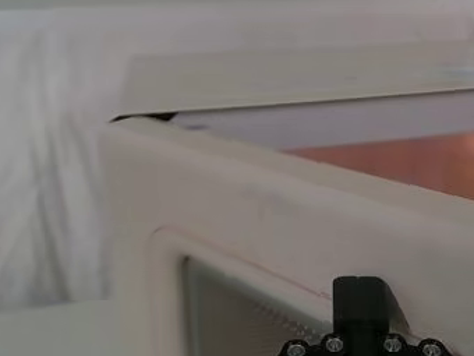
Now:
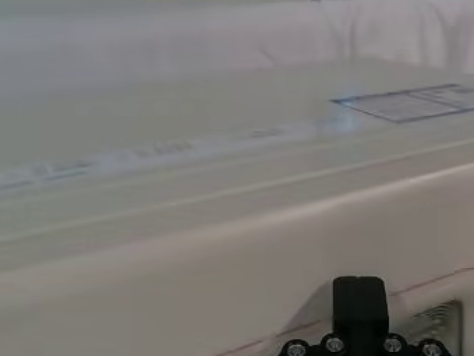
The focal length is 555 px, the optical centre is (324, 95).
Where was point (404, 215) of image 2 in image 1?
out of view
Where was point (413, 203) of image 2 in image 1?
out of view
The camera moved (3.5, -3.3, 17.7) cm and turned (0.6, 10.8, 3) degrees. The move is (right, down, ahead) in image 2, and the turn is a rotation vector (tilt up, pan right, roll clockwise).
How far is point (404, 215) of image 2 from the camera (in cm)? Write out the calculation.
In image 1: out of view, so can't triangulate
Estimated depth ~ 18.3 cm
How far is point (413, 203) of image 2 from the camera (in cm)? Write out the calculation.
In image 1: out of view, so can't triangulate
Estimated depth ~ 18.4 cm
